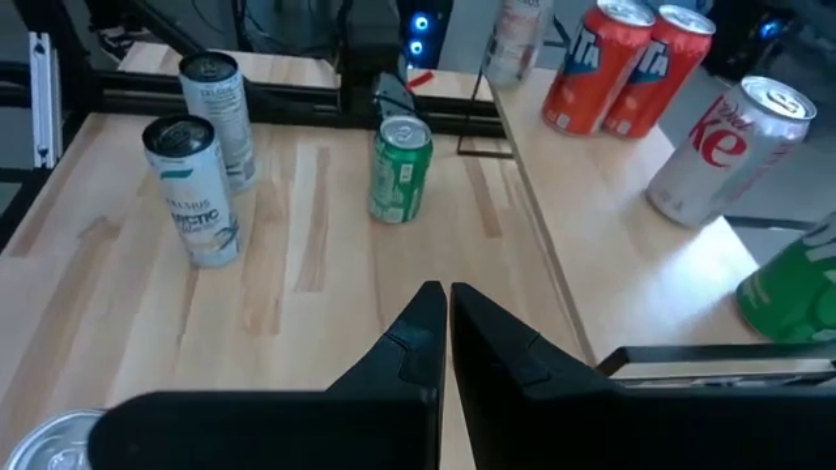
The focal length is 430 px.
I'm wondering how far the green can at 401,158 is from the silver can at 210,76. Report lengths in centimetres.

about 20.0 cm

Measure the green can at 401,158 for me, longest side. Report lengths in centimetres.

about 12.7 cm

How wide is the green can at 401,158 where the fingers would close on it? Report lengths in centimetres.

about 6.0 cm

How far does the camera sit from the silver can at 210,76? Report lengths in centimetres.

about 40.5 cm

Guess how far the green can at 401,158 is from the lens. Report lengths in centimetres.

about 44.1 cm

